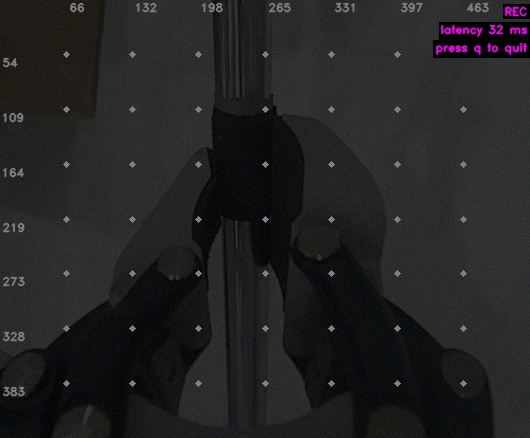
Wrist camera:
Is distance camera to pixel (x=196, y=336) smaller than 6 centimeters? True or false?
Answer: false
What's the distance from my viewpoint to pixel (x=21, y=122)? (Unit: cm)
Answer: It's 33.1 centimeters away.
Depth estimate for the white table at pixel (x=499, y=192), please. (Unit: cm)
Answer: It's roughly 19.6 centimeters from the lens.
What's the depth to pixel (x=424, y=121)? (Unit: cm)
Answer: I'd say 20.4 centimeters.
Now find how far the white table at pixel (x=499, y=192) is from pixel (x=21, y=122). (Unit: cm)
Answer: The distance is about 33.9 centimeters.
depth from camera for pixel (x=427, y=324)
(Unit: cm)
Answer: It's roughly 21.8 centimeters from the lens.
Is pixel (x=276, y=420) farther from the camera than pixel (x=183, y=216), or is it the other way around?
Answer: Pixel (x=276, y=420) is further.
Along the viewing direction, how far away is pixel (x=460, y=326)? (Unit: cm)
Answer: Roughly 21.3 centimeters.
